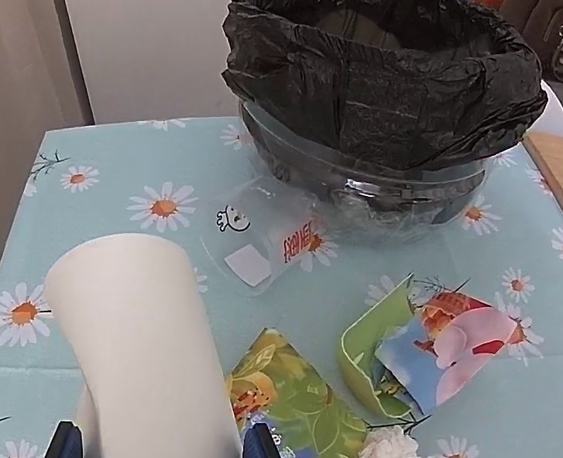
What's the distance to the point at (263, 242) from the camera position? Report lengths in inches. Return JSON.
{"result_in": 15.9}
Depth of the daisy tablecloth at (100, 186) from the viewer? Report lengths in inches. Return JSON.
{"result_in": 17.4}
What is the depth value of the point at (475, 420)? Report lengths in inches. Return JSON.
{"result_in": 12.3}
